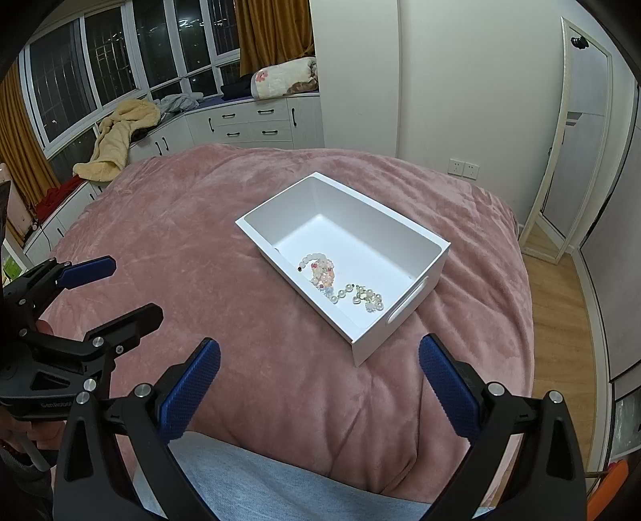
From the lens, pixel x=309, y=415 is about 27 centimetres away.
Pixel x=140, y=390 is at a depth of 6 centimetres.
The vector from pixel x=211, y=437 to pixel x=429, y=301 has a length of 37 centimetres.
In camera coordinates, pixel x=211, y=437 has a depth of 24 centimetres.
